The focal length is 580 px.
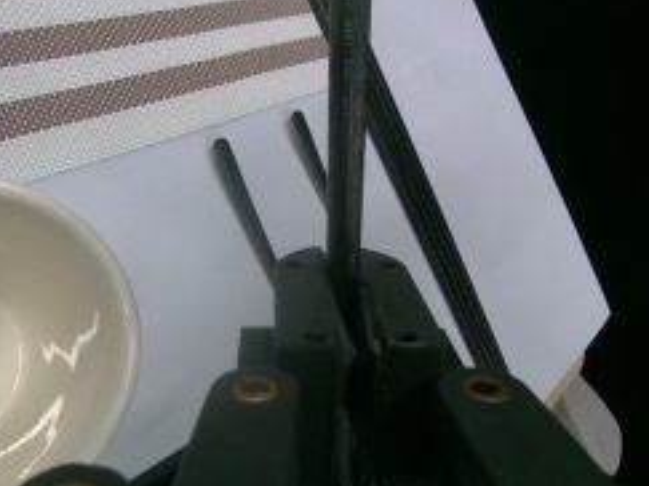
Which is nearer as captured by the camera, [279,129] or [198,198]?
[198,198]

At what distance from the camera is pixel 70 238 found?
114 mm

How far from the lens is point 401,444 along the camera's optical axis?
8.0cm

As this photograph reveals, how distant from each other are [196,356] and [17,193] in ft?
0.348

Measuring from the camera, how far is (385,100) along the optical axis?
0.300m

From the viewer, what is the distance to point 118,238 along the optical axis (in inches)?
7.52

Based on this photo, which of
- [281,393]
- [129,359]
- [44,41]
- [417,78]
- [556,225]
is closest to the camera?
[281,393]

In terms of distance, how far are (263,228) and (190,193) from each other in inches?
1.33

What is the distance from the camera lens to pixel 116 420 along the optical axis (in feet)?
0.358

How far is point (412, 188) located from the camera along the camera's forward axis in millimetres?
299

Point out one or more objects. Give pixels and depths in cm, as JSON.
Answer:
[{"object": "chopstick", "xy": [351, 102], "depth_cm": 8.9}]

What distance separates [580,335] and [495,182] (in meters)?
0.117

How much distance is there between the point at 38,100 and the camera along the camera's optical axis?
18.3 centimetres

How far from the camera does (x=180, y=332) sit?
0.198m

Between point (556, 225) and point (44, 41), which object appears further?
point (556, 225)

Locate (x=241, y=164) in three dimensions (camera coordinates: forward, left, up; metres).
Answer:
(0.234, 0.034, 0.032)

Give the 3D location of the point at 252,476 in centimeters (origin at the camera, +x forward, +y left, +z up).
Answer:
(5.7, 0.7, -2.3)

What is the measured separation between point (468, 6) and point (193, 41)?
0.224 m
